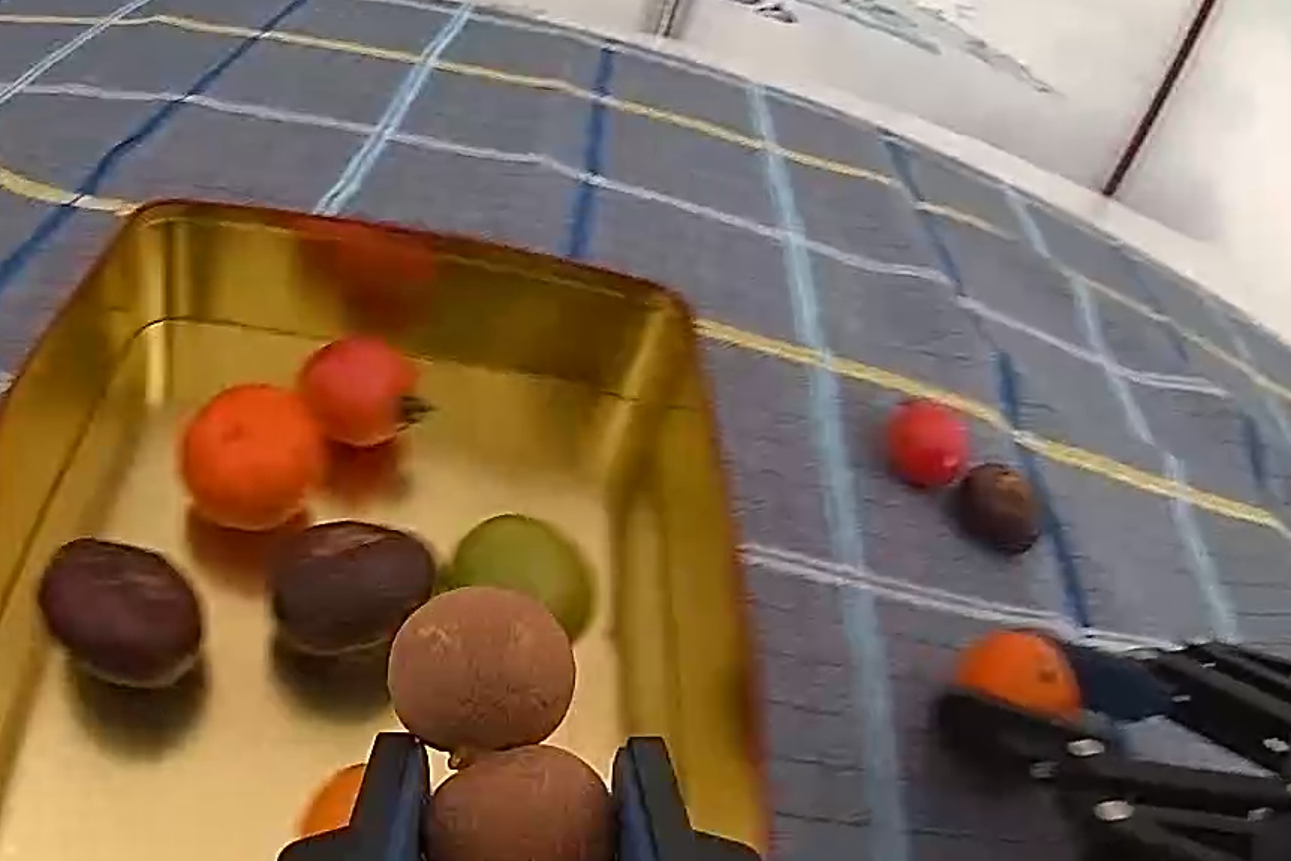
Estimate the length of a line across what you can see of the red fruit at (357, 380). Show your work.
Physical size ≈ 3.3 cm
Edge pixels: (337, 339), (388, 441)
Apparent size = √((388 − 337)² + (441 − 339)²) = 114 px
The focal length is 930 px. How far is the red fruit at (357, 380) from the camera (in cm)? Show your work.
Distance from the camera = focal length × physical size / apparent size = 930 × 3.3 / 114 = 26.9 cm
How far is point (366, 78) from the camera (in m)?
0.454
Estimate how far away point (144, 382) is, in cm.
27.0
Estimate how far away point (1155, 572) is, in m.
0.328
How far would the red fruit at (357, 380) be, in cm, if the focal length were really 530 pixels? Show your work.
Distance from the camera = focal length × physical size / apparent size = 530 × 3.3 / 114 = 15.3 cm
